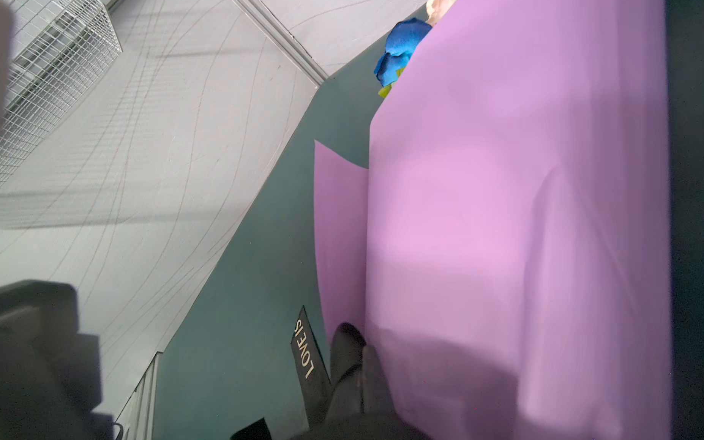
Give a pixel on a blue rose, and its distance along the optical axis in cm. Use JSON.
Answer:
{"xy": [399, 47], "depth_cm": 24.0}

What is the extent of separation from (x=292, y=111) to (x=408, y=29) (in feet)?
1.668

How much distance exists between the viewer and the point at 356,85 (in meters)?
0.467

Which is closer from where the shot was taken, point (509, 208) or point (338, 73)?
point (509, 208)

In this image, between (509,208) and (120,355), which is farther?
(120,355)

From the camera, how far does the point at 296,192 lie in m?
0.425

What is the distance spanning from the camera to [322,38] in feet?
1.968

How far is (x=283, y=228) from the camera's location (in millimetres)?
388

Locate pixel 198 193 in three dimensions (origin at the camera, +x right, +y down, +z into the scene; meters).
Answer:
(-0.342, -0.056, 0.577)

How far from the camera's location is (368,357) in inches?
3.43

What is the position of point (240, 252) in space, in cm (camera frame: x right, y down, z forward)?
(-20.6, 5.6, 48.3)

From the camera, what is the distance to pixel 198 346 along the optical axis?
1.332ft

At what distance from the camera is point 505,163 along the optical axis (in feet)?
0.279

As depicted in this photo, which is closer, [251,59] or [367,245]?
[367,245]

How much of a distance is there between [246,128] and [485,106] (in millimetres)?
636

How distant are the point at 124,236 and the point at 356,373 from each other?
62.4 cm

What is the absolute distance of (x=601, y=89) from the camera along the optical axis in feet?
0.237

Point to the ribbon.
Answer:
[306, 354]

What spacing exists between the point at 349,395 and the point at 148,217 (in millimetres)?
621
